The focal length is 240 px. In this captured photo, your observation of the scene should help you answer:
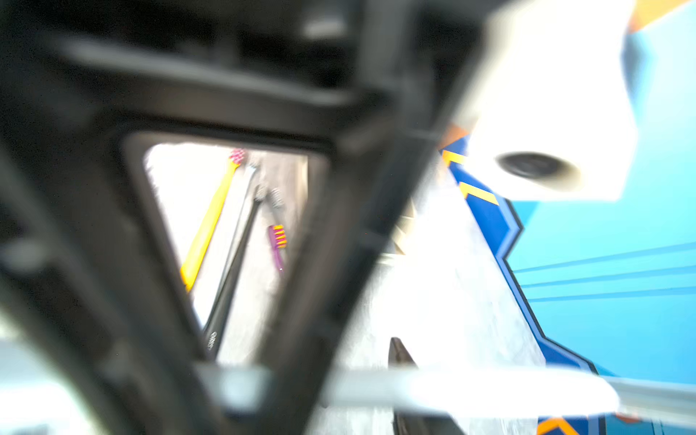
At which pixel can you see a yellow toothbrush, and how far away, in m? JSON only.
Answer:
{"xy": [210, 226], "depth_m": 0.238}

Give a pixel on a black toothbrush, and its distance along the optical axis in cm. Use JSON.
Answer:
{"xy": [233, 271], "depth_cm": 23.5}

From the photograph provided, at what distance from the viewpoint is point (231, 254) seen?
241mm

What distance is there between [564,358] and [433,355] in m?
0.46

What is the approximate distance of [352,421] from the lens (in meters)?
0.26

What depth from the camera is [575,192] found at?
7.3 cm

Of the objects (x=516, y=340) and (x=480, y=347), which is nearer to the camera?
(x=480, y=347)

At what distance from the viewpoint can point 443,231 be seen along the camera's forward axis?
491 millimetres

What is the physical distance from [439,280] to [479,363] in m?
0.15

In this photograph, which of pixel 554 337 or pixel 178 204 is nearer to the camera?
pixel 178 204

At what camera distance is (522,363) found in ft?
1.69

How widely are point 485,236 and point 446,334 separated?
30.7cm

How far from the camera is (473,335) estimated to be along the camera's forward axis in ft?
1.46

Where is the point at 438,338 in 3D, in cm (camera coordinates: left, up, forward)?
(-15.5, -18.6, 38.4)

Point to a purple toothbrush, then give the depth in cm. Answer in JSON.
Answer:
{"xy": [278, 244], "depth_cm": 26.5}

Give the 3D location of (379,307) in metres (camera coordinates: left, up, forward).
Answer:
(-0.053, -0.121, 0.333)

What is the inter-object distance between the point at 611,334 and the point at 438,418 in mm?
719

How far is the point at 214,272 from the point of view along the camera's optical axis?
0.746ft

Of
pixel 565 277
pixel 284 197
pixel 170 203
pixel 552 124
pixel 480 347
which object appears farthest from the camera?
pixel 565 277

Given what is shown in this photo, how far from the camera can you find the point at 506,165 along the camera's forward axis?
0.258 feet
